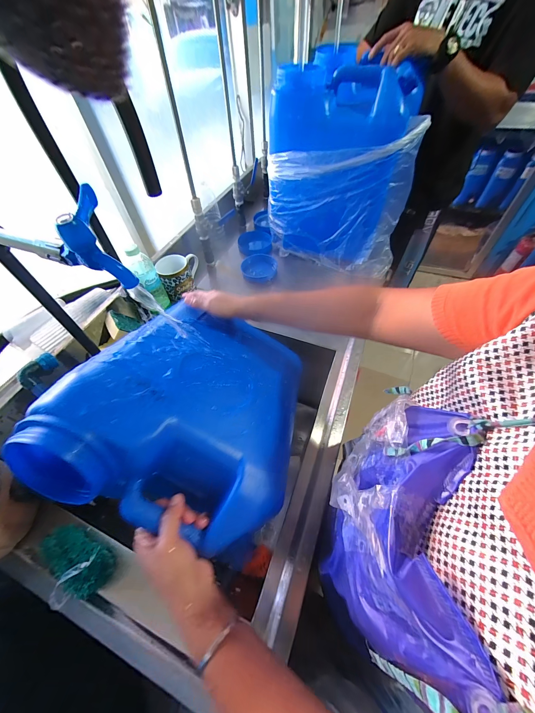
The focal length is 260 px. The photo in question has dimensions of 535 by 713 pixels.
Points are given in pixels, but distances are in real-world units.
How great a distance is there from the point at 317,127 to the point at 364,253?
335mm

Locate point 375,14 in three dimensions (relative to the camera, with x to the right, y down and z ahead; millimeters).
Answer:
(527, -1676, 1254)

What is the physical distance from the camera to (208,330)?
476mm

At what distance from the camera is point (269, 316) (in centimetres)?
46.2

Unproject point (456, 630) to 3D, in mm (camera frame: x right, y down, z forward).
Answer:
(109, 158, 148)

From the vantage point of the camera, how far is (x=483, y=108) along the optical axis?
0.698m

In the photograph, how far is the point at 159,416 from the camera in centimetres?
31.5

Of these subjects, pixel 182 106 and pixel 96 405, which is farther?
pixel 182 106

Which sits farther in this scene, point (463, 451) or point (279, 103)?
point (279, 103)

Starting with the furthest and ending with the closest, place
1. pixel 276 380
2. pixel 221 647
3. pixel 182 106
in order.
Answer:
pixel 182 106
pixel 276 380
pixel 221 647

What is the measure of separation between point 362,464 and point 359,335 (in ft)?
0.635

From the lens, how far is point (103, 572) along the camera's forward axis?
0.393 m

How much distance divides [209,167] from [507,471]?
4.034 feet

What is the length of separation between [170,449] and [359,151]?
721 mm

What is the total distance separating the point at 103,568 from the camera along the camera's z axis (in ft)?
1.294

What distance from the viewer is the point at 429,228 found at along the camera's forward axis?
1108mm

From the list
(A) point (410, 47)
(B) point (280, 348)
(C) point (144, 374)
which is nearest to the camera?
(C) point (144, 374)

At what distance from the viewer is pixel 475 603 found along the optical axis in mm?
151

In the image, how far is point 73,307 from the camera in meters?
0.615

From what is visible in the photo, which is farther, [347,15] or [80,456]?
[347,15]

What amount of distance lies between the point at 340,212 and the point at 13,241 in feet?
2.247

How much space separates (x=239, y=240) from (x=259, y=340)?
514 mm

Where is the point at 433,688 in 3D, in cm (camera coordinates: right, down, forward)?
(9.6, 19.2, 14.8)
